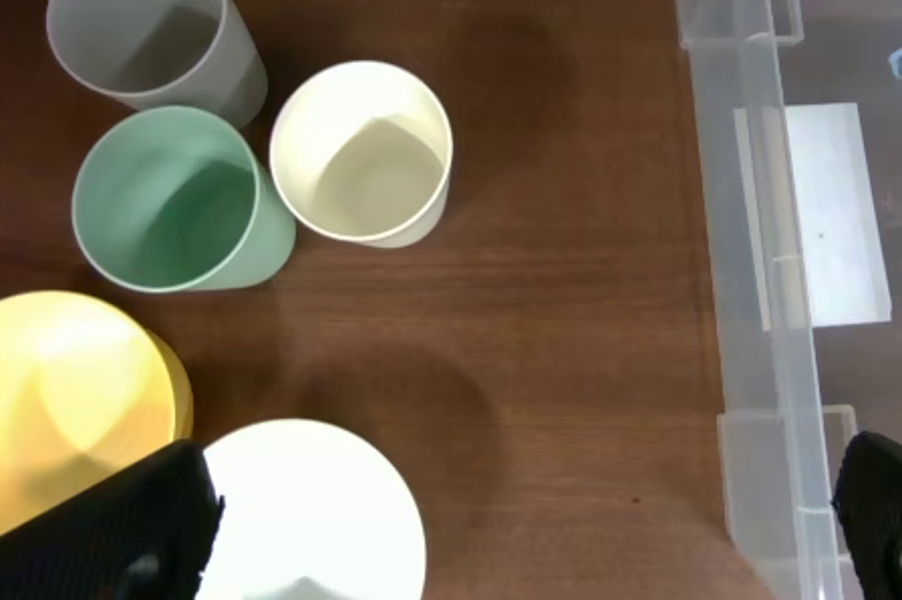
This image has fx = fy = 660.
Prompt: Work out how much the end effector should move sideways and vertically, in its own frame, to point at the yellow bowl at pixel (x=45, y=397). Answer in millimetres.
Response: 246 millimeters to the left; 141 millimeters down

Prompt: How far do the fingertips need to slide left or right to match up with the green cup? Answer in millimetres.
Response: 180 millimeters to the left

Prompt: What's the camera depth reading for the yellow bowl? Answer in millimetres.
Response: 325 millimeters

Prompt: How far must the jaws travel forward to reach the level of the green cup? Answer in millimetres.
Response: 232 millimeters

